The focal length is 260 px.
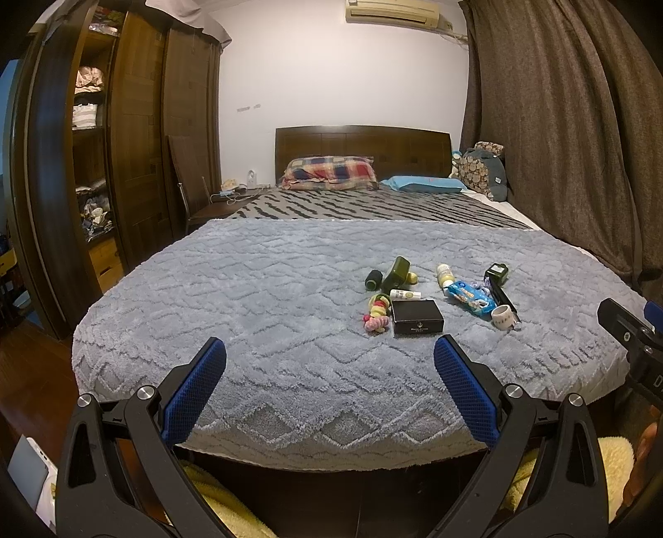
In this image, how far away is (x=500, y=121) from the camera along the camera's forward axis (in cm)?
135.2

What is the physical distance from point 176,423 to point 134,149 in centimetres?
160.6

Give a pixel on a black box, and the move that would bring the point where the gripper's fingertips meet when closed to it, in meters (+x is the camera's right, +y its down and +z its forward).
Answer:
[416, 317], offset (0.119, 0.037, 0.211)

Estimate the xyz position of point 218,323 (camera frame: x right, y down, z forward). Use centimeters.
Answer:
(-18.0, 8.9, 36.8)

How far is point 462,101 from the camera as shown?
5.600 feet

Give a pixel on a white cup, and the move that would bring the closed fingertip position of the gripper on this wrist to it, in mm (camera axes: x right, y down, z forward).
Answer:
(503,318), offset (259, 43, 187)

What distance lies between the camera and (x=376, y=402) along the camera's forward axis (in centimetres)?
26.6

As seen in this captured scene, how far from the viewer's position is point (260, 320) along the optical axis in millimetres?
377

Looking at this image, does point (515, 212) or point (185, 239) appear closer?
point (185, 239)

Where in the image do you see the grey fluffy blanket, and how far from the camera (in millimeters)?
(248, 298), 435 millimeters

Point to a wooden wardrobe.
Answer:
(124, 145)

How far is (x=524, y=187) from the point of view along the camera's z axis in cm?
116.2

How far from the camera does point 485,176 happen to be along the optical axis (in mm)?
1545

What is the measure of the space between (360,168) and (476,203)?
31.62 inches

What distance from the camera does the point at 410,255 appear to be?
610mm

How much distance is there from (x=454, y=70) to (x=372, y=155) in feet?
3.938

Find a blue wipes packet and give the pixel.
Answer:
[472, 297]

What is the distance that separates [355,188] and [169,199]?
126.4 cm

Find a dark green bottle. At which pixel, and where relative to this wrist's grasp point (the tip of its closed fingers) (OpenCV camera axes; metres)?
[395, 273], offset (0.109, -0.022, 0.299)

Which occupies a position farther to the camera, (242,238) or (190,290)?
(242,238)

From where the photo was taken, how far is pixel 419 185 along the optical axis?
1608 mm

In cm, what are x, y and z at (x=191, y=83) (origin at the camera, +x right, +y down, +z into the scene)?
(-109.2, -141.3, 136.1)

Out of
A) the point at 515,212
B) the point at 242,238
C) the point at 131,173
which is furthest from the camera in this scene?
the point at 515,212
